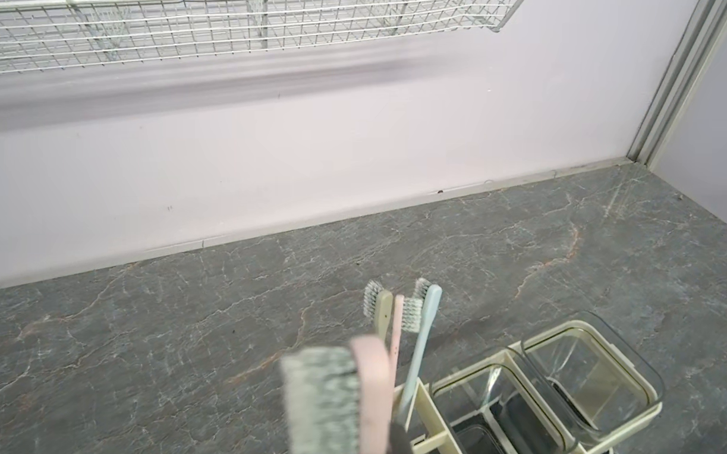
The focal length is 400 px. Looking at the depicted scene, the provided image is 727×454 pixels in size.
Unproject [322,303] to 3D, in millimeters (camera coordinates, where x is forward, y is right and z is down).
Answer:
(458, -47, 82)

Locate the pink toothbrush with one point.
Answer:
(370, 383)

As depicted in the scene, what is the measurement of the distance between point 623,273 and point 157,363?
54.7 centimetres

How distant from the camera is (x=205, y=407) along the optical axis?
36.8 cm

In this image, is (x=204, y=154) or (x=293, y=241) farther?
(x=293, y=241)

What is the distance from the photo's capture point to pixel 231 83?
457 mm

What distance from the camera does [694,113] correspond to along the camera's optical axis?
654 millimetres

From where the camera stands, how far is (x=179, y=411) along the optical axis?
0.365 metres

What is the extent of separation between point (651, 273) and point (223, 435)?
52.1 centimetres

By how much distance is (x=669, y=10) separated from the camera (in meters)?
0.591

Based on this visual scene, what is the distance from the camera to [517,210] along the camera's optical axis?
59.3 cm

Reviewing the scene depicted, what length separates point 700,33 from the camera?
1.999 feet

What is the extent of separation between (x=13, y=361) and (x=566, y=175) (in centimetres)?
78.0

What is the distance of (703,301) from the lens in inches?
18.85

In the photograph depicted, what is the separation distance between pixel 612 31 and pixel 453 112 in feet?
0.837

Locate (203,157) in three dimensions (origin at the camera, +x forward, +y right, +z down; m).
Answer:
(0.492, -0.200, -0.081)

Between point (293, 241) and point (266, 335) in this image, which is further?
point (293, 241)

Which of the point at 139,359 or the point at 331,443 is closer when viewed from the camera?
the point at 331,443
